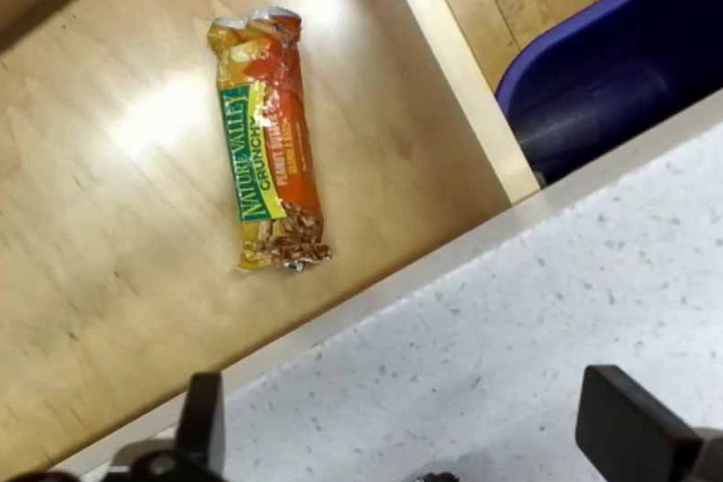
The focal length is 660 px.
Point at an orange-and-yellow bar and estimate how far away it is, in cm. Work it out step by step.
Position in the image: (276, 137)
Opposite edges: (227, 146), (308, 135)
Size in pixels = √((308 − 227)² + (146 − 135)²) = 82 px
Real size ≈ 4.1 cm
Distance = focal length × real size ÷ size in pixels = 660 × 4.1 ÷ 82 = 33.0 cm
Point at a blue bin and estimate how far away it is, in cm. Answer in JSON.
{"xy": [581, 108], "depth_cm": 91.9}
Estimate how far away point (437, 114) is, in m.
0.33
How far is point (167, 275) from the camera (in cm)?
37.9
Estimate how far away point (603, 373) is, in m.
0.15
